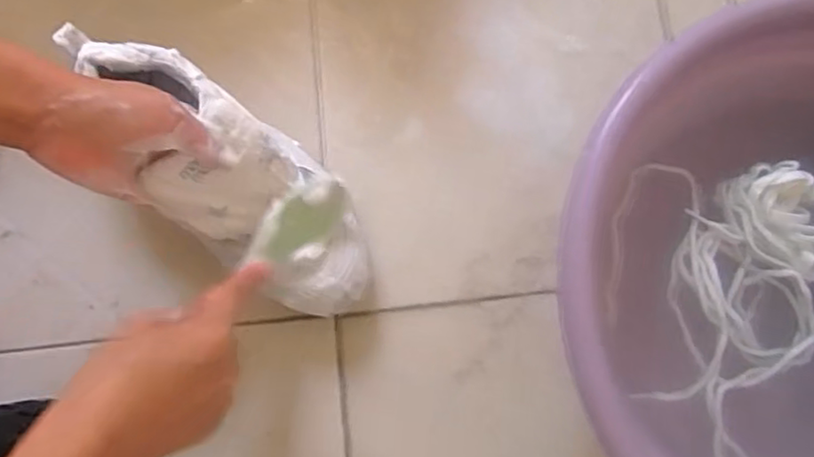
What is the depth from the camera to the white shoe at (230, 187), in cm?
44.3
